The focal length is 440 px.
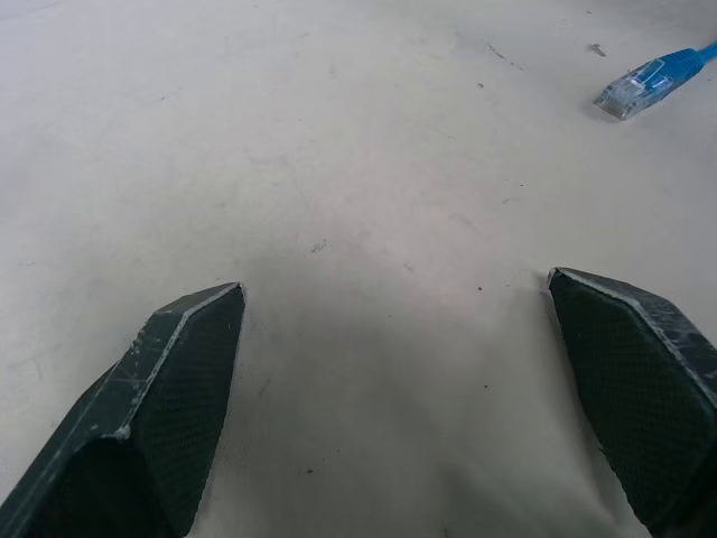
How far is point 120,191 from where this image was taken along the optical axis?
0.416 feet

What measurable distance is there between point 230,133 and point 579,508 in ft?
0.436

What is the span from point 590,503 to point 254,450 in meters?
0.063

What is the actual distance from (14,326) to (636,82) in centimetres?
18.4

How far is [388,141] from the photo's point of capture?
0.135m

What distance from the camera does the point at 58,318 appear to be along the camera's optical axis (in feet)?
0.341

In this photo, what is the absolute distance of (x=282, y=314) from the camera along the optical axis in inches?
4.10

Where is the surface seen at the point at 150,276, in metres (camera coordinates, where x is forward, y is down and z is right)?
(0.111, 0.001, -0.052)

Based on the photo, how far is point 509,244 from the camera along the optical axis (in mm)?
114

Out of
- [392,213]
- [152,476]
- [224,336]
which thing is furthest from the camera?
[392,213]

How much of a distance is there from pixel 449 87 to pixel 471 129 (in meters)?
0.022

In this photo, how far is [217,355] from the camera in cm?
8.0

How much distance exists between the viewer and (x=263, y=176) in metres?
0.129

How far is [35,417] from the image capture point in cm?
9.1

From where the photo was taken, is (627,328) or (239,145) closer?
(627,328)

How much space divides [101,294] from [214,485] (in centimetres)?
5.6

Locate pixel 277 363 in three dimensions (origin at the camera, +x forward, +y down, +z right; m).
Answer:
(0.097, 0.020, -0.018)

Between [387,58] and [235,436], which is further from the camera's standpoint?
[387,58]

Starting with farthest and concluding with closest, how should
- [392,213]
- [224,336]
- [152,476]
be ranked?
[392,213] > [224,336] > [152,476]

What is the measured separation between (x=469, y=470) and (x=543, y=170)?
0.087 metres

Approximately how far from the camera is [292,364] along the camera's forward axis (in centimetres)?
9.7

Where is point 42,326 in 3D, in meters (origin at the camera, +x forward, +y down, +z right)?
(0.103, 0.013, -0.074)
